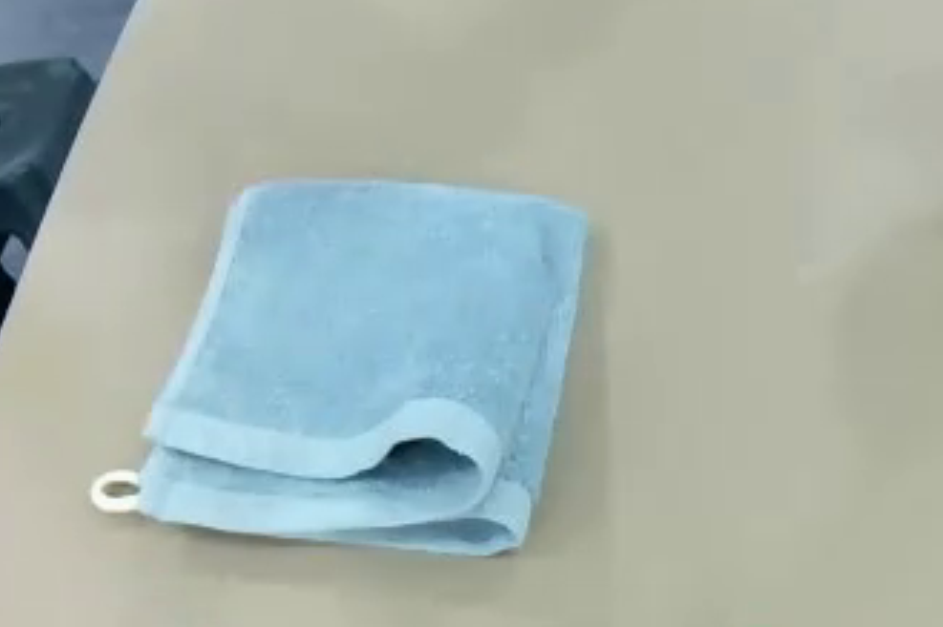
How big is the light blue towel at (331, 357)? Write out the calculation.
True span ≈ 17.0 cm
Edge pixels: (190, 340), (559, 386)
Span in the image = sqrt((559 - 190)^2 + (386 - 340)^2) = 372 px
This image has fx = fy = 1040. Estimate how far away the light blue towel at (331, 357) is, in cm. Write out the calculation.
Depth = focal length * true span / span in the image = 1040 * 17.0 / 372 = 47.5 cm
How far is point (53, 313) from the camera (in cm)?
50.4
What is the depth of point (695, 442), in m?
0.425
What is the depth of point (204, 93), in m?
0.583
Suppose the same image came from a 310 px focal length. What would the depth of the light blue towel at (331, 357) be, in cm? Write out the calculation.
Depth = focal length * true span / span in the image = 310 * 17.0 / 372 = 14.2 cm
